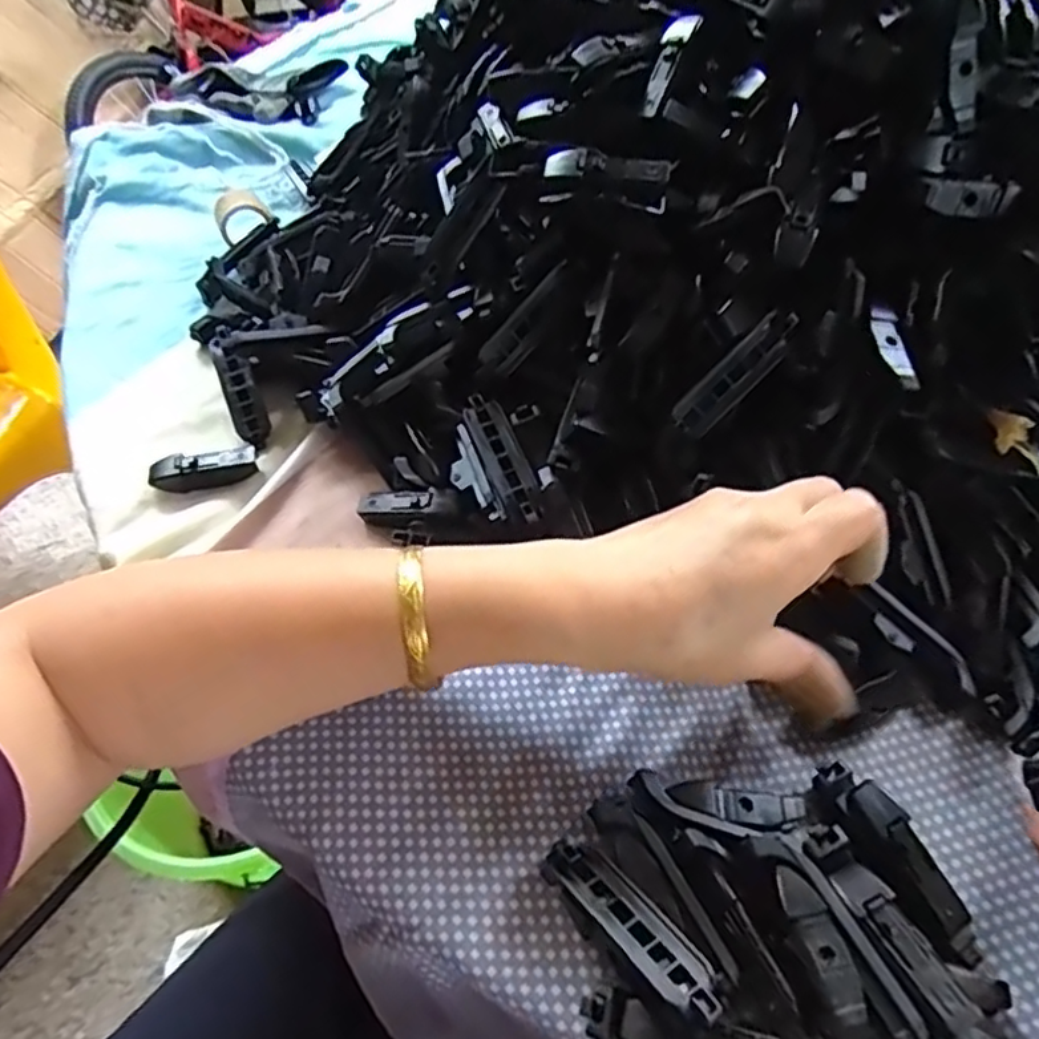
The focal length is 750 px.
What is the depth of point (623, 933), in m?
0.239
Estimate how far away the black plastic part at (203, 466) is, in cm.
37.7
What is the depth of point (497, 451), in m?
0.338
